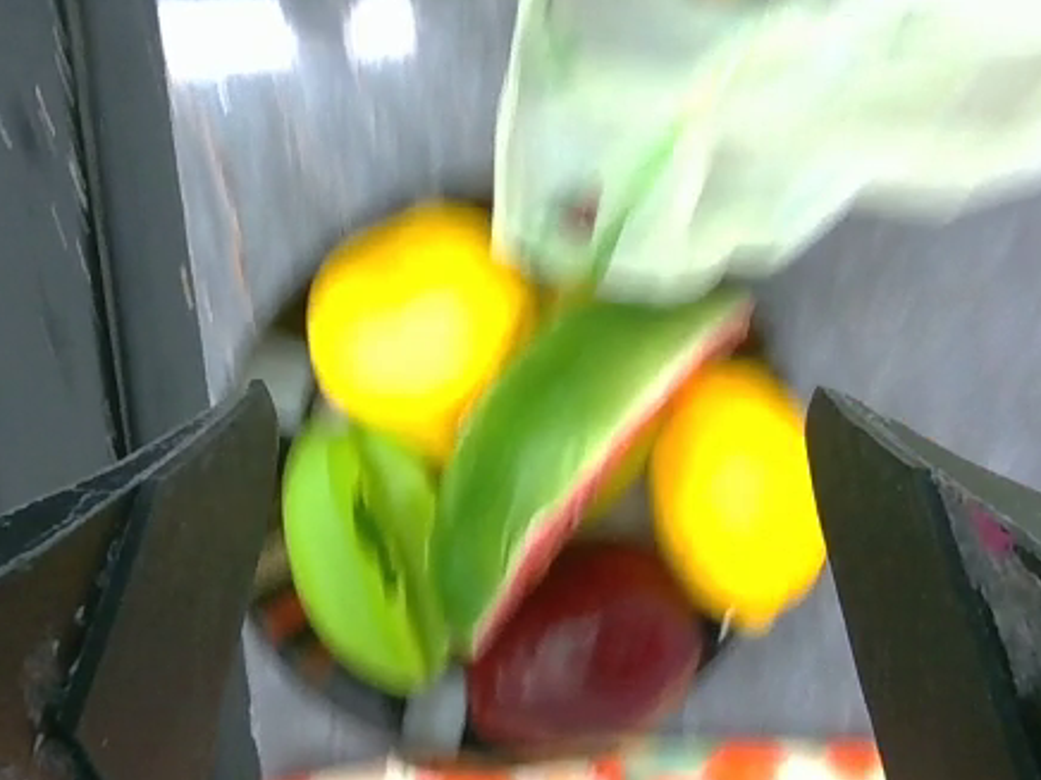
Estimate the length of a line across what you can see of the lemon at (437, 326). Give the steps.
Physical span: about 7.0 cm
Opposite edges: (330, 256), (500, 367)
Span in the image = sqrt((500 - 330)^2 + (367 - 256)^2) = 203 px
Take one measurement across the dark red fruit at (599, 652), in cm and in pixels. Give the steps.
Physical span: about 8.0 cm
Opposite edges: (524, 747), (667, 568)
Span in the image = sqrt((667 - 524)^2 + (747 - 568)^2) = 229 px
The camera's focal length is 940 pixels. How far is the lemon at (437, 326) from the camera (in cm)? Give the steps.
Distance from the camera = focal length * physical span / span in the image = 940 * 7.0 / 203 = 32.4 cm
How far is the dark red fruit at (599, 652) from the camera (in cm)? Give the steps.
Distance from the camera = focal length * physical span / span in the image = 940 * 8.0 / 229 = 32.8 cm
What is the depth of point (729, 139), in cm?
21.5
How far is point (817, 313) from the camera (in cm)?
40.1
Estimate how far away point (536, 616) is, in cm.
31.5
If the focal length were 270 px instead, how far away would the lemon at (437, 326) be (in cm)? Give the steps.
Distance from the camera = focal length * physical span / span in the image = 270 * 7.0 / 203 = 9.3 cm
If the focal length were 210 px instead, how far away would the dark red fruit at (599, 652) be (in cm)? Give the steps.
Distance from the camera = focal length * physical span / span in the image = 210 * 8.0 / 229 = 7.3 cm
